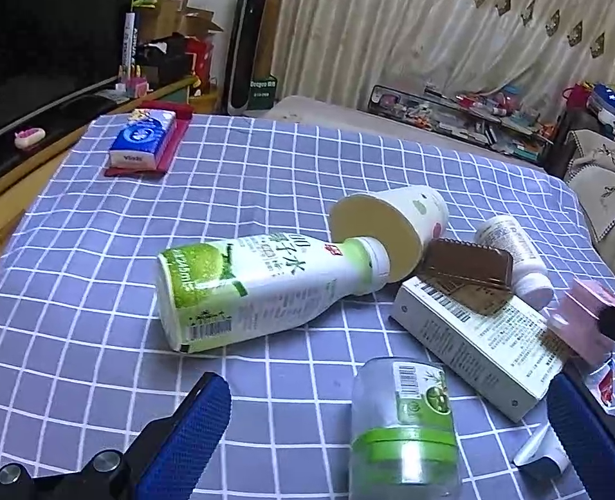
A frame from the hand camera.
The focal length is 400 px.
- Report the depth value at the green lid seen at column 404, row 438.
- ~15 cm
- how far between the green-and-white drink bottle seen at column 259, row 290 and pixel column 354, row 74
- ~280 cm
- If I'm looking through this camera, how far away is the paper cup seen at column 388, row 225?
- ~27 cm
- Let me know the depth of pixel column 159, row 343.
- ~23 cm
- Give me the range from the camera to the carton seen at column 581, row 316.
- ~20 cm
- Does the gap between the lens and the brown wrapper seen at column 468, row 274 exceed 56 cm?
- nope
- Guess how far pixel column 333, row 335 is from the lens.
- ~25 cm
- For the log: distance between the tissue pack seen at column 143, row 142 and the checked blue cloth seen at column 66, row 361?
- ~24 cm
